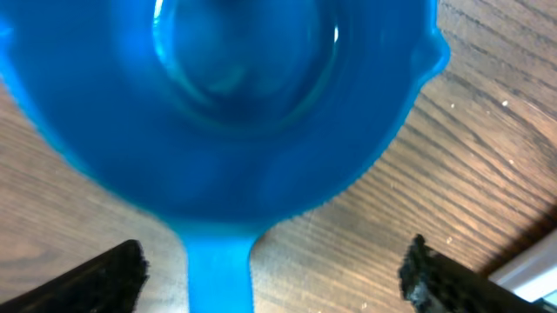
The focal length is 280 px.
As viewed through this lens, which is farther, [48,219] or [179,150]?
[48,219]

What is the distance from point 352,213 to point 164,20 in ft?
0.351

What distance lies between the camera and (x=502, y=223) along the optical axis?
128 millimetres

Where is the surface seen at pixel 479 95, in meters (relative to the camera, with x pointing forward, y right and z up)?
(0.106, 0.076, 0.024)

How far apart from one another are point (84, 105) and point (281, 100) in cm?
6.2

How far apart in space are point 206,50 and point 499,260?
0.163m

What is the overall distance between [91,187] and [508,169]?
0.180 m

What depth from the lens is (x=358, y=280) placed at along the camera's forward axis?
0.468 feet

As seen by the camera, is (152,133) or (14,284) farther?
(14,284)

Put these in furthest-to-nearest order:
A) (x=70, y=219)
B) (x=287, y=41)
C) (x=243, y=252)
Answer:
(x=70, y=219) → (x=287, y=41) → (x=243, y=252)

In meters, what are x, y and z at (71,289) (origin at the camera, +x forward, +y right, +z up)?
(0.064, -0.048, -0.030)

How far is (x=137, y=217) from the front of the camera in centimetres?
13.1

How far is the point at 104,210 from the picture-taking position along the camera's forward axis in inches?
5.09

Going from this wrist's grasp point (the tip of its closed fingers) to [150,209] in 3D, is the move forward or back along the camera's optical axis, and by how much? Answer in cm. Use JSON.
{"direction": "back", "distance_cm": 2.5}

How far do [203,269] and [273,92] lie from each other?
2.56 inches

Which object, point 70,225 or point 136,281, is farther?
point 70,225

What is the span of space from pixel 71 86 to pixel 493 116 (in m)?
0.141

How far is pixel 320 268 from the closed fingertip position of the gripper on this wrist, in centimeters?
5.4

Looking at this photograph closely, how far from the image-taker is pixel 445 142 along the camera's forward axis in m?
0.113

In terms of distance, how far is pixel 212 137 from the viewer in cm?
10.5

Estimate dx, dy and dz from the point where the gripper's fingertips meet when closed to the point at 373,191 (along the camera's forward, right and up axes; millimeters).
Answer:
(28, 42, 19)

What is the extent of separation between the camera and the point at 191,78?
104 mm

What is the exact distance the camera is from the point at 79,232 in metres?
0.135

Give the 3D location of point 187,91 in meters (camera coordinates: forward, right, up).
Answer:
(0.106, -0.034, 0.025)

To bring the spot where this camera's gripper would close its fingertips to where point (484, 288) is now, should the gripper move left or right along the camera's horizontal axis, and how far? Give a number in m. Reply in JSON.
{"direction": "right", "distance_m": 0.048}

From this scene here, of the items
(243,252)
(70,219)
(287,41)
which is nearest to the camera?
(243,252)

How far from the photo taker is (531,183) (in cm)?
12.0
